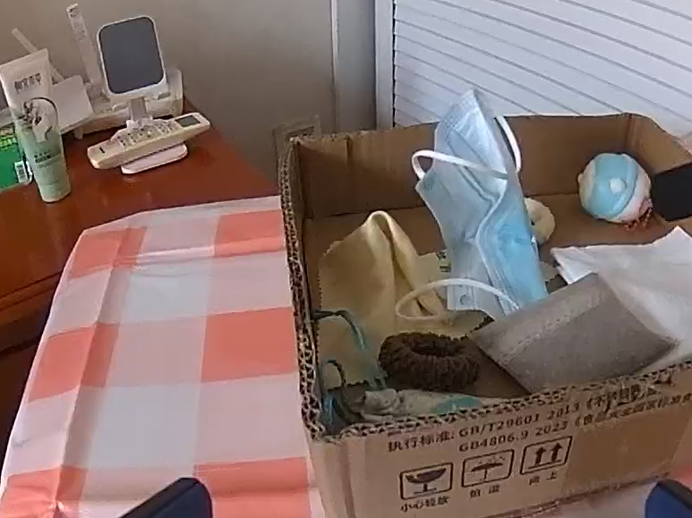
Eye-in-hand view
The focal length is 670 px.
**Question:** To get the cardboard box at (492, 462) out of the picture by the longest sideways route, do I slide it left or right?
**Answer:** Left

**Question:** Suppose the image is a map with north at the bottom. Is the blue face mask north of the brown scrunchie?
**Answer:** No

**Question:** If the goal is to get the blue face mask farther from the photo's vertical midline, should I tap its left or right side?
**Answer:** Left

